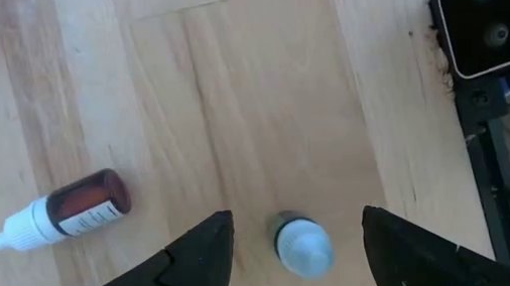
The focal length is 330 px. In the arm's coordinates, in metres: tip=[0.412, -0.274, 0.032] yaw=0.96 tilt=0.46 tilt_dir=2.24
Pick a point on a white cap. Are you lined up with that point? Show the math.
White cap: at (304, 247)
Spot straight below the gripper: (295, 216)
Gap right in the picture ≈ 0.000 m
Gap up in the picture ≈ -0.007 m
Picture right, in the arm's axes = (cos(yaw), sin(yaw)) = (cos(0.96), sin(0.96)) = (0.574, 0.819)
Picture up, in the arm's axes = (-sin(yaw), cos(yaw)) = (-0.819, 0.574)
Move = gap right * picture right + gap up * picture up = 0.000 * (0.574, 0.819) + (-0.007) * (-0.819, 0.574) = (0.006, -0.004) m
Target = tip + move = (0.412, -0.274) + (0.006, -0.004) = (0.418, -0.278) m
Length of the move = sqrt(0.006^2 + (-0.004)^2) = 0.007 m
Lined up (within 0.02 m)? 0.007 < 0.02, so yes
